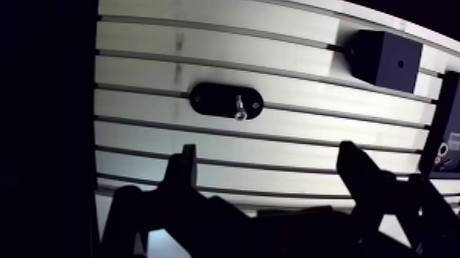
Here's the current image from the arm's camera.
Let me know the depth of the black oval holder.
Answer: 16.0 in
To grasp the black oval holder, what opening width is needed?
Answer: 1.8 in
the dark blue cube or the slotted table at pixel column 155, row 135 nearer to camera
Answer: the dark blue cube
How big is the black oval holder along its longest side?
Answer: 4.2 in
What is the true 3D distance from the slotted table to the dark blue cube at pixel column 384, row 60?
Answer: 13.5 in
